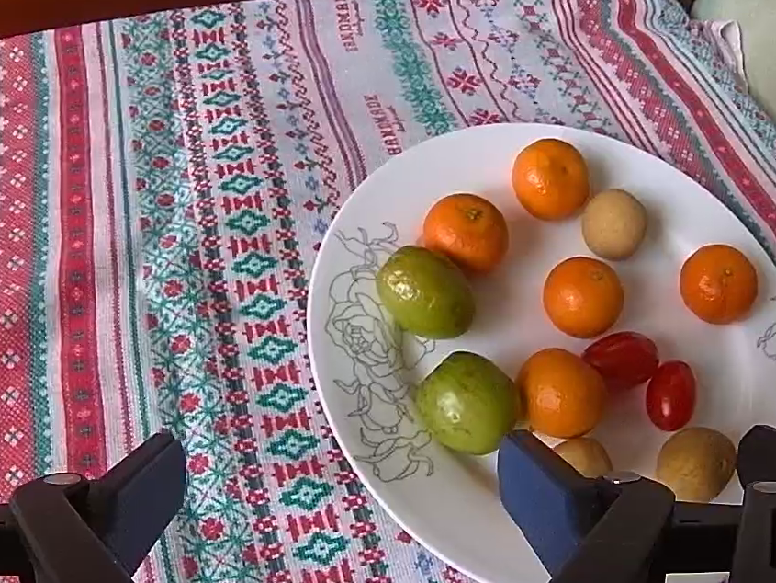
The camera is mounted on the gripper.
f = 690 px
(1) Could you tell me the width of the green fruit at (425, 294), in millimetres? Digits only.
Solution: 35
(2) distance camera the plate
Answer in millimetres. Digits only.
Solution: 235
